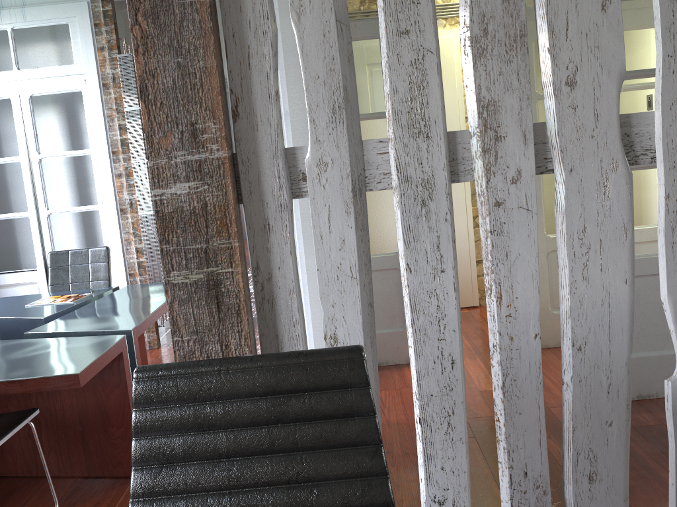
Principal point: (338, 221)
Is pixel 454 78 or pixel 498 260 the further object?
pixel 454 78

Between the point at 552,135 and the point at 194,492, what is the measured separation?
104cm

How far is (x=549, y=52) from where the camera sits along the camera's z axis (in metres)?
1.30

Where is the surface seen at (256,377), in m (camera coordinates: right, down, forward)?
(-0.14, 0.28, 1.03)

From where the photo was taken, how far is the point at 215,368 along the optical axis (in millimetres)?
1038

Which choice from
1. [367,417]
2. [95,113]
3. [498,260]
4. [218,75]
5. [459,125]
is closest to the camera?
[367,417]

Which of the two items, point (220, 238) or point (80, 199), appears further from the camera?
point (80, 199)

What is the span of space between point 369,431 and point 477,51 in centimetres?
83

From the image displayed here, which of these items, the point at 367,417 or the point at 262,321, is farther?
the point at 262,321

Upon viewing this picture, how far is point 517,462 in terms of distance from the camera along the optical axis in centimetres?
140

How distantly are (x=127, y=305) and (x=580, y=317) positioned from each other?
2598 mm

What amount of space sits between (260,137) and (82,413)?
2007 mm

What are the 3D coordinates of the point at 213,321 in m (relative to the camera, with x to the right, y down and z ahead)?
(-0.28, 0.23, 1.32)

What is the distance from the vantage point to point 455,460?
55.2 inches

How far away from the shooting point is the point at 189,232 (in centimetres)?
130

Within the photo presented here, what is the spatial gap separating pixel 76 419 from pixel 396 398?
5.36 ft

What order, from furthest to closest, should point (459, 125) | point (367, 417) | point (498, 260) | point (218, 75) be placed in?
point (459, 125) > point (498, 260) > point (218, 75) > point (367, 417)

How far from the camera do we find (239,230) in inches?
52.2

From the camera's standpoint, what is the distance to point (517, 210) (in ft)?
4.38

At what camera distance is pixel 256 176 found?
1.33m

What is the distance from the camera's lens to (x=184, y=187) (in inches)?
50.8

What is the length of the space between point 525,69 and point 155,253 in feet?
12.3

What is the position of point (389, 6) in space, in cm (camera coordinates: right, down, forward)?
(11, -47, 129)
